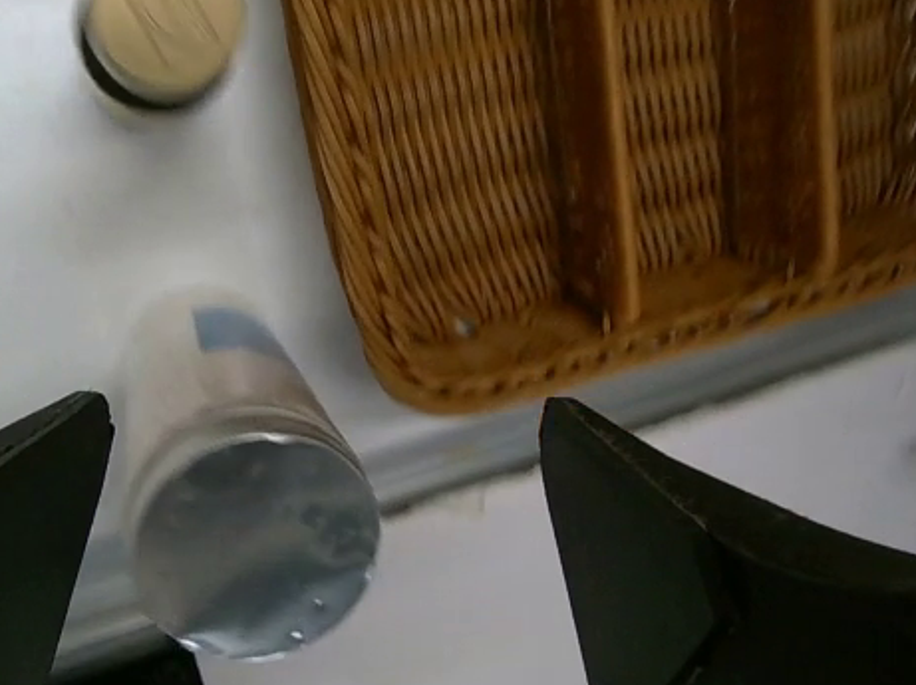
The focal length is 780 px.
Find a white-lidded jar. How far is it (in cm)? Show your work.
Location: (251, 505)
Edges: (128, 473), (362, 473)
Apparent span = 362 - 128 = 234 px
True span ~ 5.3 cm
Distance = focal length * true span / apparent span = 780 * 5.3 / 234 = 17.7 cm
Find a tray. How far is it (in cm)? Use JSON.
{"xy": [648, 100], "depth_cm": 32.8}
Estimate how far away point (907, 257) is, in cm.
32.1
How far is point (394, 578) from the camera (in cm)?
36.2
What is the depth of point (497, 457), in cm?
36.5
